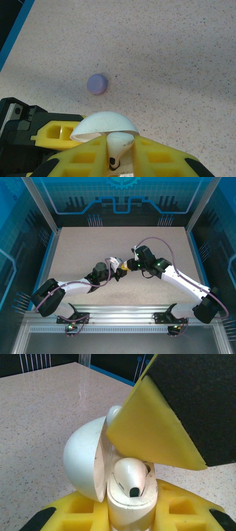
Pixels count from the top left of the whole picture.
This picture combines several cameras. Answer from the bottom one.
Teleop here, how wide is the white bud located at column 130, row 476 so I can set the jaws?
approximately 1.3 centimetres
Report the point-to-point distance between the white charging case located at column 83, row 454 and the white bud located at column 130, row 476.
approximately 1.9 centimetres
